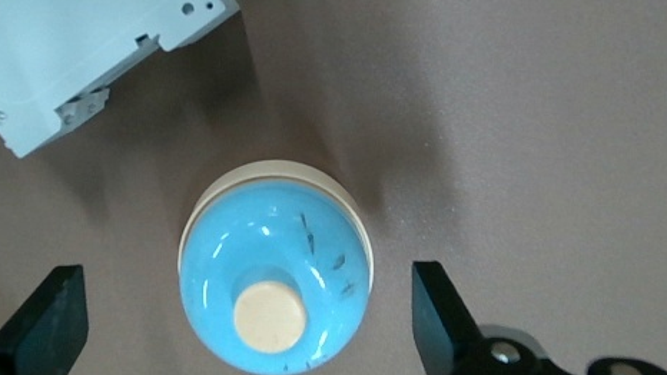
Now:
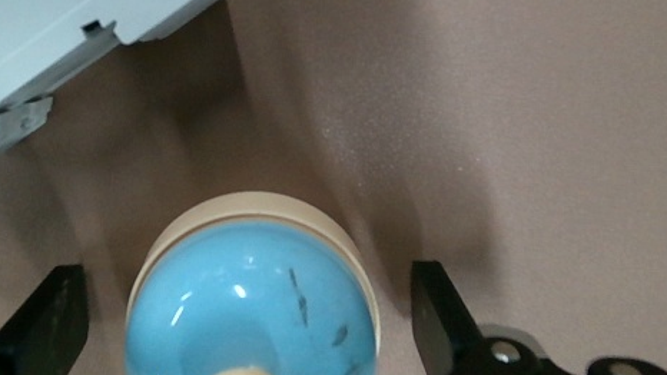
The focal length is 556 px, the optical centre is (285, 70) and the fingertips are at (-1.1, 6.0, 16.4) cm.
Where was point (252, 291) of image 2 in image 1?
[274, 230]
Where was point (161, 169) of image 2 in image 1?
[192, 143]
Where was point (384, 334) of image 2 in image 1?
[377, 271]
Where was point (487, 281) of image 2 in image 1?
[453, 229]
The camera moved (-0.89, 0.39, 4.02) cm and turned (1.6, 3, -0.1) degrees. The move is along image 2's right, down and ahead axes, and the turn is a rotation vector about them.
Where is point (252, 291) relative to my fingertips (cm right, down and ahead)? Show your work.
In image 1: (274, 230)
Lens distortion: small
Without the rotation = (274, 230) rotated by (-1.6, -3, 0.1) degrees = (244, 247)
Shift in y = 247 − 291 = -44 px
Pixels from centre = 247 − 70 = 177 px
Depth = (focal length × move down − pixels from centre × move ahead) ÷ shift = (556 × 0.39 − 177 × 4.02) ÷ (-44) = (216.84 − 711.54) ÷ (-44) = -494.7 ÷ (-44) = 11.2 cm
Right of the camera = (x − centre x) × depth ÷ focal length = (252 − 285) × 11.2 ÷ 556 = -0.7 cm
Down from the camera = (y − centre y) × depth ÷ focal length = (291 − 70) × 11.2 ÷ 556 = 4.5 cm
From the fingertips = (right, down, depth) − fingertips = (-0.7, 4.5, 11.2) − (-1.1, 6.0, 16.4) = (0.4, -1.5, -5.2) cm
Would closing now pinch that exact spot? no
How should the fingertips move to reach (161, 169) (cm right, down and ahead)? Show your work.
In image 1: (192, 143)
Lens distortion: small
Without the rotation = (192, 143) rotated by (-1.6, -3, 0.1) degrees = (161, 160)
Shift in y = 160 − 169 = -9 px, too small to triangulate
Depth ≈ 14.4 cm
Right of the camera = (x − centre x) × depth ÷ focal length = (161 − 285) × 14.4 ÷ 556 = -3.2 cm
Down from the camera = (y − centre y) × depth ÷ focal length = (169 − 70) × 14.4 ÷ 556 = 2.6 cm
From the fingertips = (right, down, depth) − fingertips = (-3.2, 2.6, 14.4) − (-1.1, 6.0, 16.4) = (-2.1, -3.4, -2.0) cm
Would closing now pinch that exact spot? no
